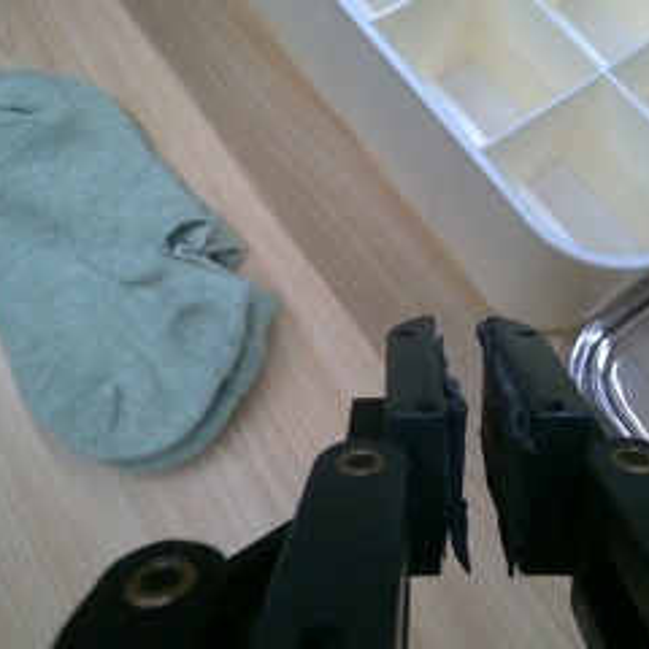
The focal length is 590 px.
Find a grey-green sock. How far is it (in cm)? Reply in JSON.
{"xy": [131, 317], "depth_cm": 19.8}
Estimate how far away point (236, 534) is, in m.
0.186
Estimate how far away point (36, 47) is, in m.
0.237
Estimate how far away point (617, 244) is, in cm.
21.7
